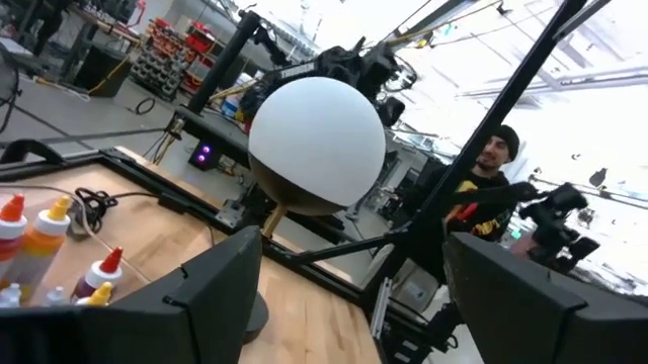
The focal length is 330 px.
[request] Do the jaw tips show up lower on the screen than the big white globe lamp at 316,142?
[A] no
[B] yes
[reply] B
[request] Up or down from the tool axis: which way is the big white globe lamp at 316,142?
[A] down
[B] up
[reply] A
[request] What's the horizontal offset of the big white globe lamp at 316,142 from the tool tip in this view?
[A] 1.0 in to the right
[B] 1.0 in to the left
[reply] B
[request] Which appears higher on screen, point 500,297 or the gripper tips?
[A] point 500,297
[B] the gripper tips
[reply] B
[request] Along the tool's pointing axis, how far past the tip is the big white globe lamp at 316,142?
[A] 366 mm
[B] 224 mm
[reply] A
